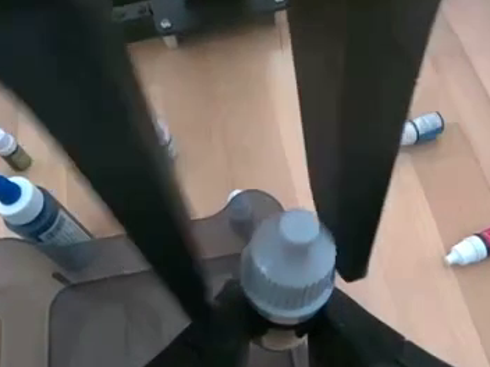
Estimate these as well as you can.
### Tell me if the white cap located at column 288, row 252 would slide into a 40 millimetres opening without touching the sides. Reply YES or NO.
YES

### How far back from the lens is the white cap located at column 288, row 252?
3.1 inches

